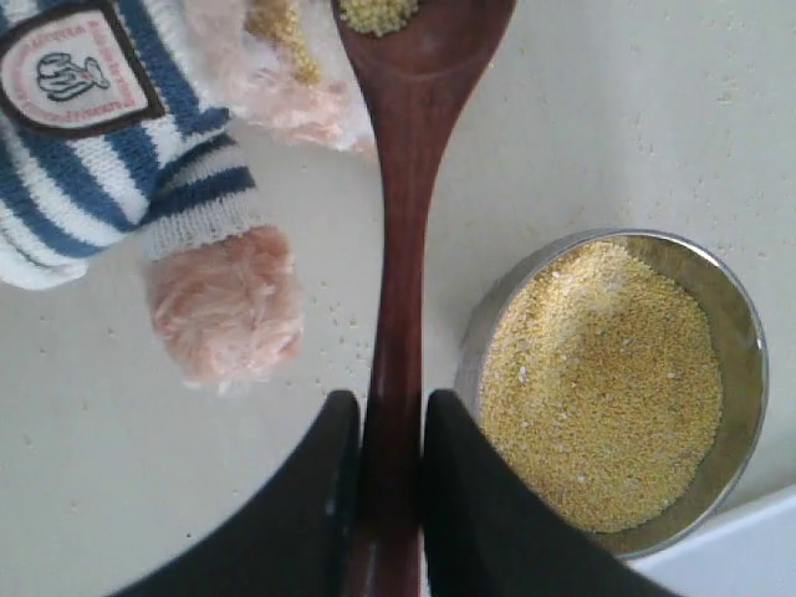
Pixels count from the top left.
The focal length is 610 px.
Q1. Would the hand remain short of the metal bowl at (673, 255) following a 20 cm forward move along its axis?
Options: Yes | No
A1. No

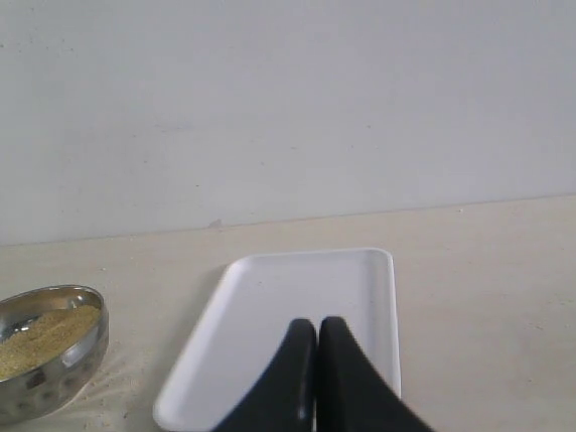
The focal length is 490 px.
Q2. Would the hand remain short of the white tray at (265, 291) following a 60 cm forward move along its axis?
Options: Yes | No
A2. No

